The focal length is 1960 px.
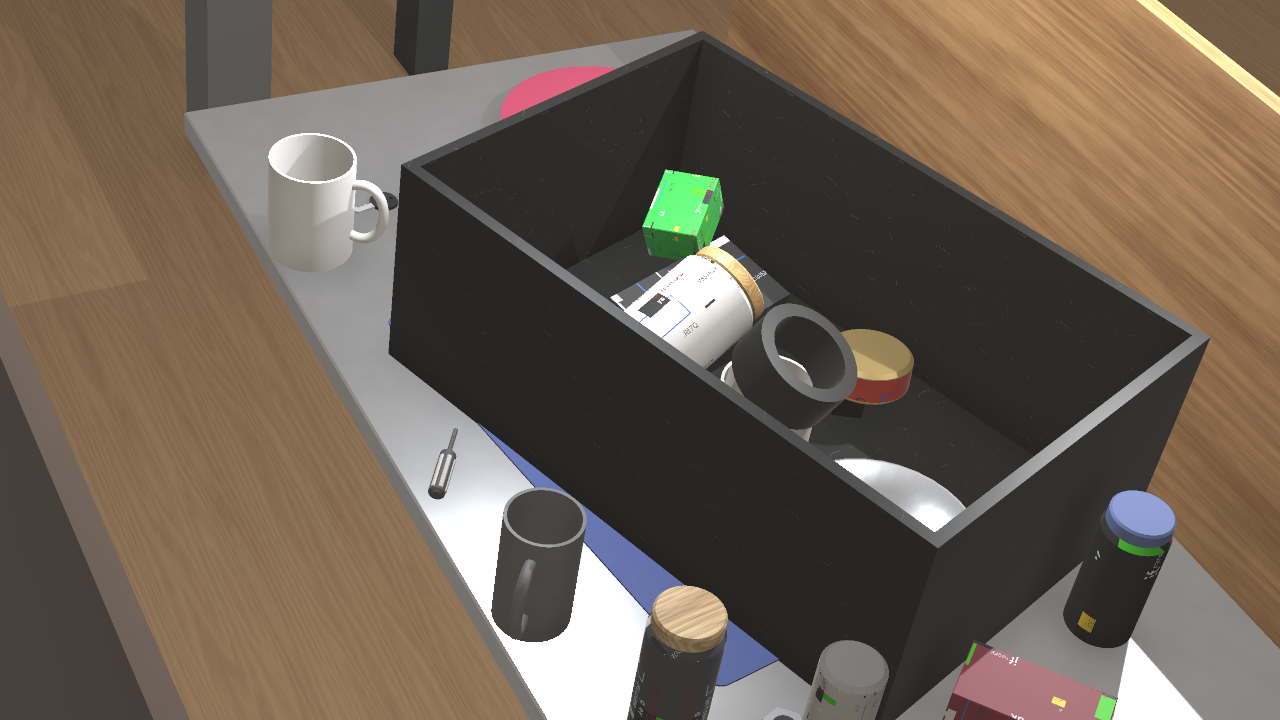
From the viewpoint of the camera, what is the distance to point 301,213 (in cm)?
190.0

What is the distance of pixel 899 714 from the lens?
5.276 ft

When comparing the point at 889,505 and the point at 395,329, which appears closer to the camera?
the point at 889,505

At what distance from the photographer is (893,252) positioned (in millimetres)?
1898

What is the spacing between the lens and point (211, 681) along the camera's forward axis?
251.9cm

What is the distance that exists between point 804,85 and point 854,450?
2.060 ft

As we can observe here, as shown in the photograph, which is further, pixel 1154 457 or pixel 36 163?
pixel 36 163

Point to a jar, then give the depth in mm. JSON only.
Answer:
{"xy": [679, 656], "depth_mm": 1456}

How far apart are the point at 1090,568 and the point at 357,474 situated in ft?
4.663

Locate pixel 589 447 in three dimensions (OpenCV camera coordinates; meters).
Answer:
(-0.044, 0.076, 1.704)

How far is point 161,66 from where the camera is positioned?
11.717 ft

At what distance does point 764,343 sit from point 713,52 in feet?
1.274

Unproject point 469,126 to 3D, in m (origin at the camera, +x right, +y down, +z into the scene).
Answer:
(-0.189, -0.259, 2.179)

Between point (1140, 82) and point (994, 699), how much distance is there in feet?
2.040

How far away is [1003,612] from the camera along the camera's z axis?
1.676 m

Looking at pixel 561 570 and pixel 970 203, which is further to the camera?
pixel 970 203

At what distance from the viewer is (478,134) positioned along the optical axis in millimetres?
1780

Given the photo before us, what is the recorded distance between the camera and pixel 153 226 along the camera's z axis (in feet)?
10.544
